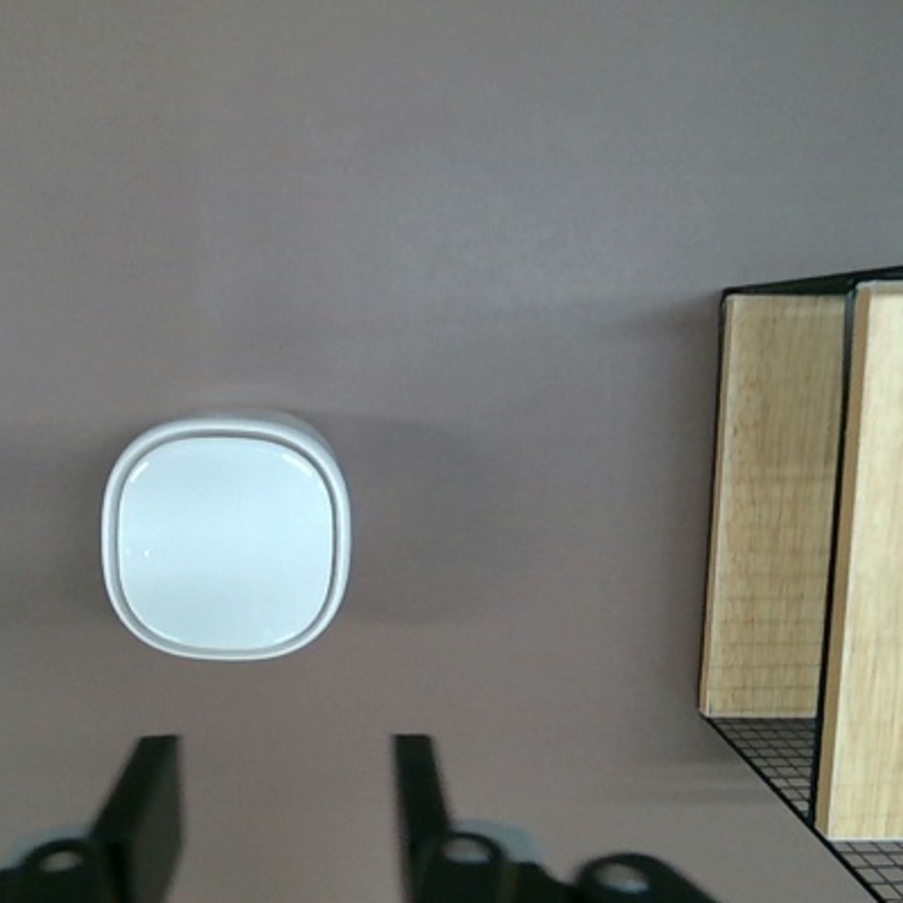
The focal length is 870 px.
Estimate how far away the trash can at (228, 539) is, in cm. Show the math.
True span ≈ 13.2 cm
Edge pixels: (102, 539), (351, 539)
Apparent span = 351 - 102 = 249 px
Distance from the camera = focal length * true span / apparent span = 870 * 13.2 / 249 = 46.1 cm
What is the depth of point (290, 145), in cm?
56.4
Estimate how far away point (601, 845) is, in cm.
63.6
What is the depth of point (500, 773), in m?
0.627
